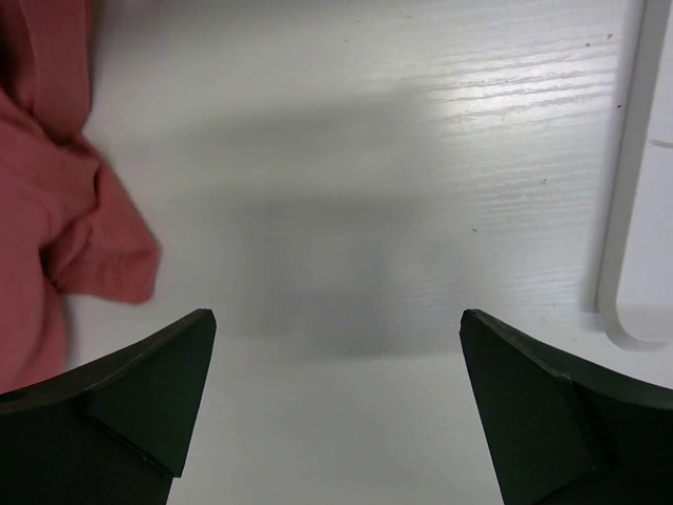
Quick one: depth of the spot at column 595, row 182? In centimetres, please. Approximately 20.5 centimetres.
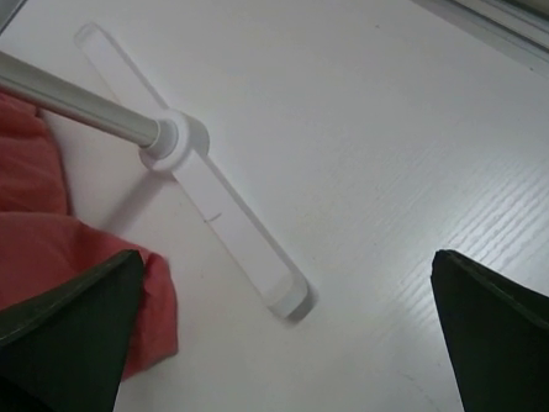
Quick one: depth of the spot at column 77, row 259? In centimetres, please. Approximately 40.7 centimetres.
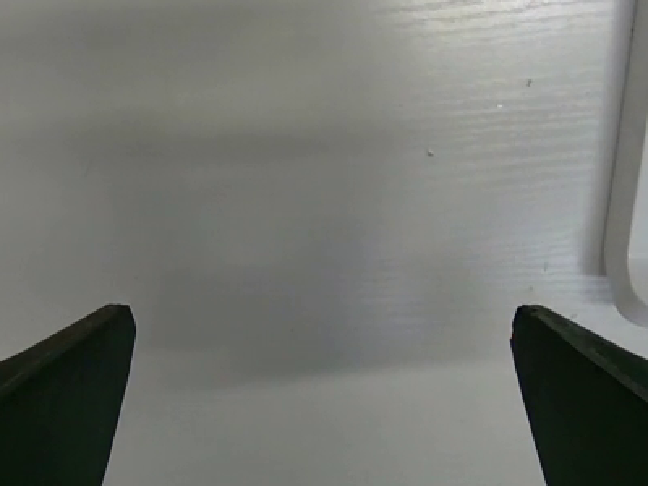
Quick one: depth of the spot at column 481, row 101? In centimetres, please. Approximately 22.1 centimetres.
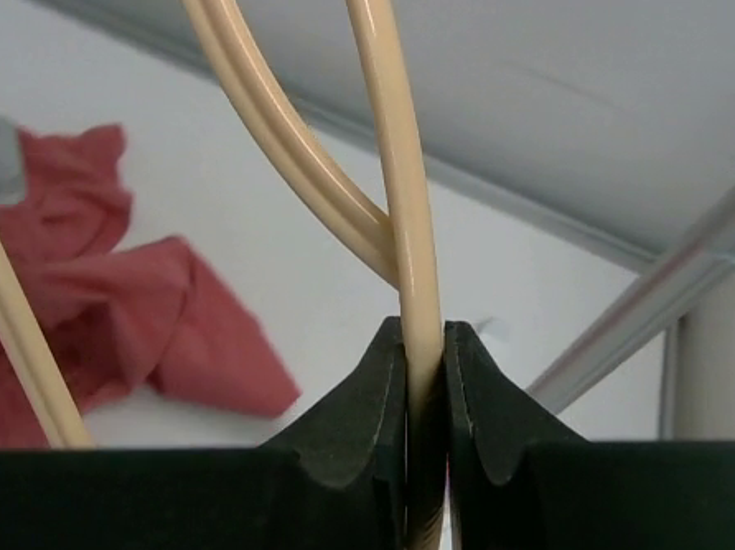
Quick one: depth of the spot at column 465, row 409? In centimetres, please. Approximately 9.3 centimetres.
